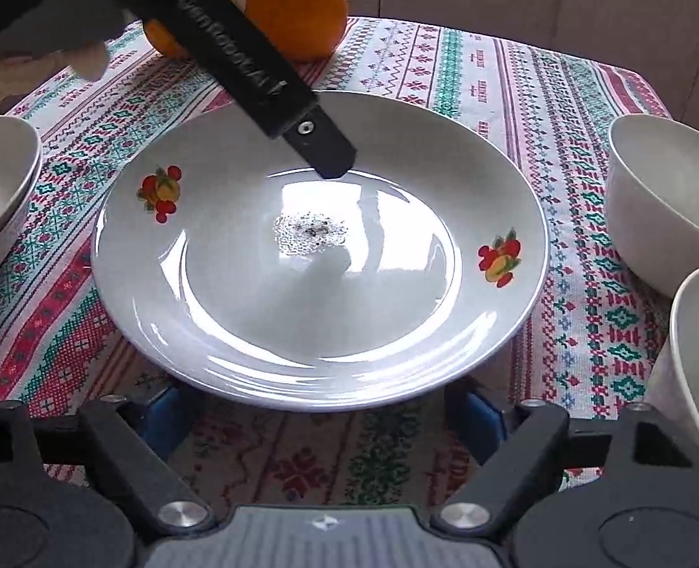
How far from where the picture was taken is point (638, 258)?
0.187 meters

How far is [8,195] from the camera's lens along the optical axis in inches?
8.80

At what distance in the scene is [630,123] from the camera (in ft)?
0.680

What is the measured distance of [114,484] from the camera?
6.5cm

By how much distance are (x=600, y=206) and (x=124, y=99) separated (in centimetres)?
32.9

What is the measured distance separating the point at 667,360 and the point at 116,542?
141mm

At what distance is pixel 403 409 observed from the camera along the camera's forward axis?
0.160 metres

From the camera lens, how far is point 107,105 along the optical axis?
304 millimetres

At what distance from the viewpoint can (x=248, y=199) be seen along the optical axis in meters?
0.224

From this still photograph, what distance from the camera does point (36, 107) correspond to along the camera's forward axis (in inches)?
11.98

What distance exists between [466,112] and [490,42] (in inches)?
6.44

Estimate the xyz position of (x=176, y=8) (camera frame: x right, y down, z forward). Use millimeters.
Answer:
(-47, -75, 109)

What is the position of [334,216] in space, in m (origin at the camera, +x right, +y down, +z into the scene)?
(-0.007, -0.031, 0.220)

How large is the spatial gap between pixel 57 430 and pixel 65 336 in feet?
0.364

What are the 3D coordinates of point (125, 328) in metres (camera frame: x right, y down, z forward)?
(-0.062, 0.013, 0.122)

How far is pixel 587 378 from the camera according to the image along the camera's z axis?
0.555 ft

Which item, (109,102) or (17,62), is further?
(109,102)

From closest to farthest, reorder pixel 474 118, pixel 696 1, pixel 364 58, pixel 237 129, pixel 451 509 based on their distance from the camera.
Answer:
pixel 451 509 → pixel 237 129 → pixel 474 118 → pixel 364 58 → pixel 696 1

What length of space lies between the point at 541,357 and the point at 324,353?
0.085m

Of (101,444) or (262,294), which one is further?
(262,294)

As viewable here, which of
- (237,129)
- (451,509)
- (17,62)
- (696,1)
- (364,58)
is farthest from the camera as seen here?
(696,1)

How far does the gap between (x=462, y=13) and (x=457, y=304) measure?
2.996 feet
